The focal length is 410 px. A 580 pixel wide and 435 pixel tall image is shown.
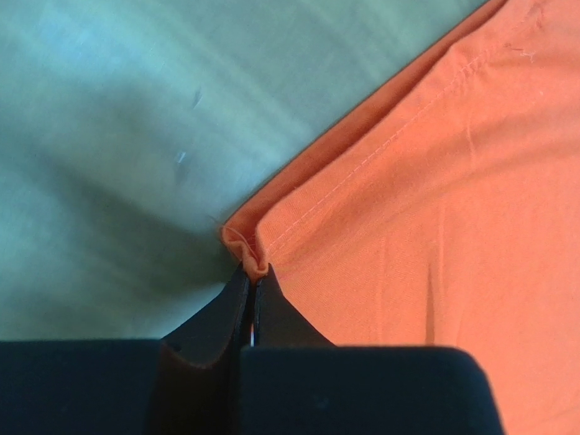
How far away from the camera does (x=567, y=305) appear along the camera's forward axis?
24.8cm

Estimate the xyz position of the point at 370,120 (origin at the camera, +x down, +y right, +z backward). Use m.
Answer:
(-0.038, 0.032, -0.162)

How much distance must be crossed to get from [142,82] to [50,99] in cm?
2.7

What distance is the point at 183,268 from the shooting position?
14.5cm

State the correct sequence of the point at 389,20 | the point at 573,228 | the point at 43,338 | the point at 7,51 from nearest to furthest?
1. the point at 7,51
2. the point at 43,338
3. the point at 389,20
4. the point at 573,228

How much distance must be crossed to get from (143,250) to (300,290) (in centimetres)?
6.5

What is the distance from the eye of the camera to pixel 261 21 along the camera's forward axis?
13.7 cm

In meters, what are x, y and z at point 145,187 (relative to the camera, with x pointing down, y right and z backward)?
(-0.010, -0.048, -0.133)

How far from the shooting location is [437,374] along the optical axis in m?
0.032

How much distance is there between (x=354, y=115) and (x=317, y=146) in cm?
2.0

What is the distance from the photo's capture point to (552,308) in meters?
0.243

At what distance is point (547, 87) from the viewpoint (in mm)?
197

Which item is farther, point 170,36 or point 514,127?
point 514,127

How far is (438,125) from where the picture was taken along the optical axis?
0.579ft

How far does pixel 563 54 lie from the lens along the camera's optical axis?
0.195 metres

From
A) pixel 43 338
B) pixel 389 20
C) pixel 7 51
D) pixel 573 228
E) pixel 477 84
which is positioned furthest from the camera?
pixel 573 228

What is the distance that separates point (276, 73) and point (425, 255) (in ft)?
0.349

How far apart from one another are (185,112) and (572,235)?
0.731 ft

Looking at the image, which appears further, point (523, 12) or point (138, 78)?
point (523, 12)

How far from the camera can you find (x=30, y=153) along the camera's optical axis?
11.7 centimetres

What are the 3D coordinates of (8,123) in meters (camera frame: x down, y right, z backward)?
(-0.027, -0.082, -0.113)

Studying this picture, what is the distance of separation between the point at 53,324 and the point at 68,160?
0.179 feet

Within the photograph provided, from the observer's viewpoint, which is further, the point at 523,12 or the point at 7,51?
the point at 523,12
